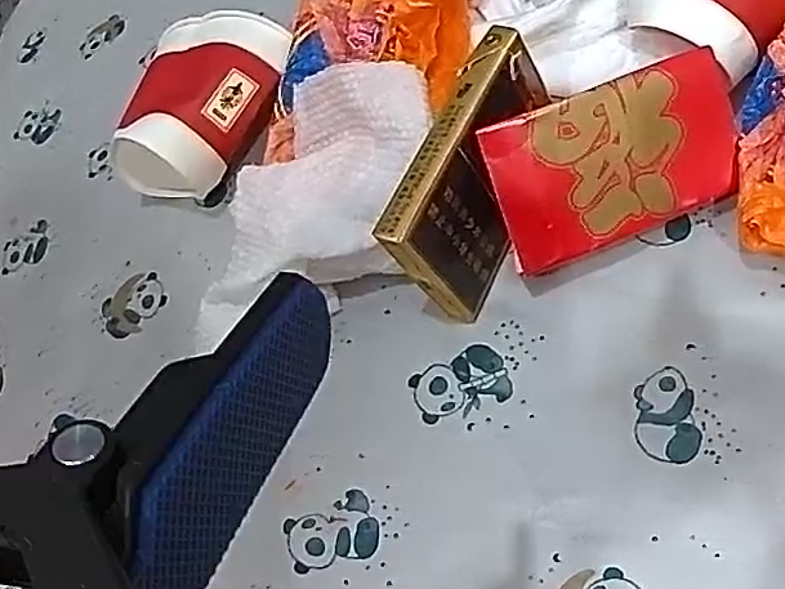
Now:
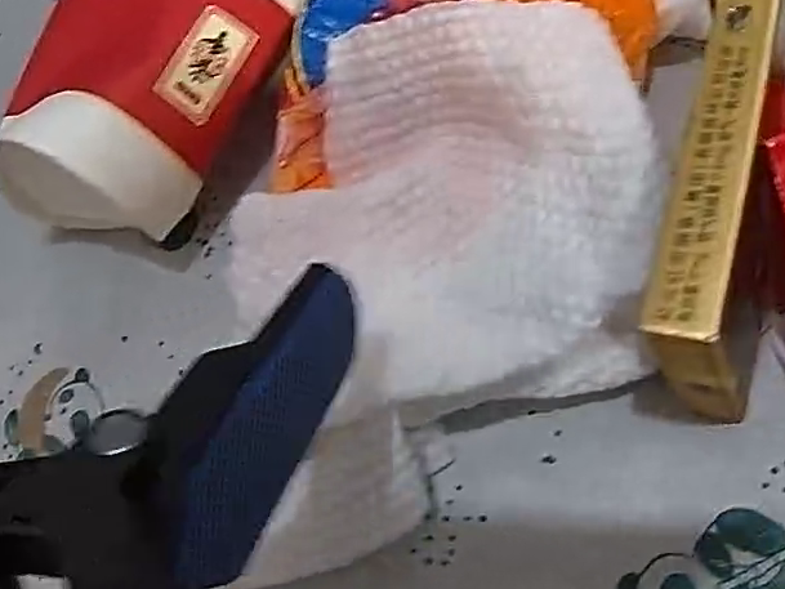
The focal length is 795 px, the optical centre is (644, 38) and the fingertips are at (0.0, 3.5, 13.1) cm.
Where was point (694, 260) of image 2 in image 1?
[402, 205]
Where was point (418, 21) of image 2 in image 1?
[328, 74]
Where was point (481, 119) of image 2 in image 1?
[361, 125]
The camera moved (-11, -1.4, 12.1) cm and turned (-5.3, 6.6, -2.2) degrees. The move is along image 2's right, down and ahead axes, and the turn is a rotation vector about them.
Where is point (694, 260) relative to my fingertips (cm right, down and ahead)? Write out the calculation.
In image 1: (402, 205)
Lens distortion: small
Without the rotation = (402, 205) rotated by (5.3, -6.6, 2.2) degrees = (297, 124)
Disparity in x = 297 − 694 = -397 px
Pixels from centre = 297 − 644 = -347 px
Depth = (focal length × move right − pixels from centre × move ahead) ÷ disparity = (795 × (-11) − (-347) × 12.1) ÷ (-397) = (-8745 − (-4198.7)) ÷ (-397) = -4546.3 ÷ (-397) = 11.5 cm
Right of the camera = (x − centre x) × depth ÷ focal length = (694 − 644) × 11.5 ÷ 795 = 0.7 cm
Down from the camera = (y − centre y) × depth ÷ focal length = (260 − 38) × 11.5 ÷ 795 = 3.2 cm
From the fingertips = (right, down, depth) − fingertips = (0.7, 3.2, 11.5) − (0.0, 3.5, 13.1) = (0.7, -0.3, -1.6) cm
Is that point where the fingertips would close? yes
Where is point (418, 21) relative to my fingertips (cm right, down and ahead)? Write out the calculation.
In image 1: (328, 74)
Lens distortion: too large to triangulate
Depth by eye ≈ 15.7 cm
Right of the camera = (x − centre x) × depth ÷ focal length = (418 − 644) × 15.7 ÷ 795 = -4.5 cm
Down from the camera = (y − centre y) × depth ÷ focal length = (21 − 38) × 15.7 ÷ 795 = -0.3 cm
From the fingertips = (right, down, depth) − fingertips = (-4.5, -0.3, 15.7) − (0.0, 3.5, 13.1) = (-4.5, -3.8, 2.6) cm
Is that point where the fingertips would close? no
